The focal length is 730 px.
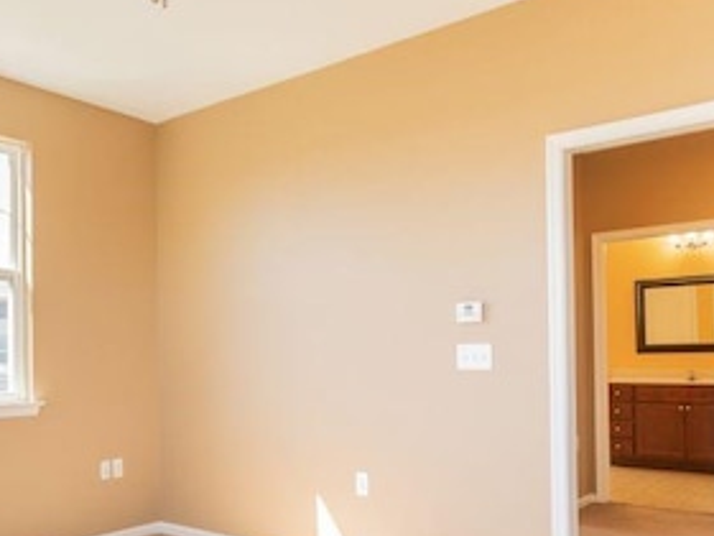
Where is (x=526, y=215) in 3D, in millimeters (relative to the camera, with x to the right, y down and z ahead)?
(746, -217, 3582)

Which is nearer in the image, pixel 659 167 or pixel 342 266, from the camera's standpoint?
pixel 342 266

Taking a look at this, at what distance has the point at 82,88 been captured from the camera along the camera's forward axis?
14.4 ft

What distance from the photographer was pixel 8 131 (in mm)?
4149

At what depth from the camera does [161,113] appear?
494cm

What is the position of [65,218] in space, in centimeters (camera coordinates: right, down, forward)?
(-183, -31, 440)

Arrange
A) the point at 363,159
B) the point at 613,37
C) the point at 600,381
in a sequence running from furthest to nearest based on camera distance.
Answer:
the point at 600,381 > the point at 363,159 > the point at 613,37

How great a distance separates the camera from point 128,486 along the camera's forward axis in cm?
462

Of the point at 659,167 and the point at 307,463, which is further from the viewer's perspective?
the point at 659,167

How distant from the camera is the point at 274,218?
4461 millimetres

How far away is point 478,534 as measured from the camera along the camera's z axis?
3.55 m

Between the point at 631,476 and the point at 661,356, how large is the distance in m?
1.46

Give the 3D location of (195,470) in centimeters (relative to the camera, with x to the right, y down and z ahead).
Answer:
(-110, 137, 468)

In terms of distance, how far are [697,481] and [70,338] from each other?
18.6ft

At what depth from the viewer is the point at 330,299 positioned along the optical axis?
13.7 feet

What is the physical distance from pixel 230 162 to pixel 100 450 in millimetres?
2040

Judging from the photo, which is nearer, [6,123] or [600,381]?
[6,123]

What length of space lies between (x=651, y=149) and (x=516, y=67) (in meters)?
2.81

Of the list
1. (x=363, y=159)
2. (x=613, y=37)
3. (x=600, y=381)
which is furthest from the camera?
(x=600, y=381)

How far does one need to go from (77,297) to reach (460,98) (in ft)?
8.28

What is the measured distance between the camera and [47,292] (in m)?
4.24

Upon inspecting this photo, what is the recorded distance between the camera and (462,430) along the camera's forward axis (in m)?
3.66

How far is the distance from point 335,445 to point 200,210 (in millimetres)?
1816
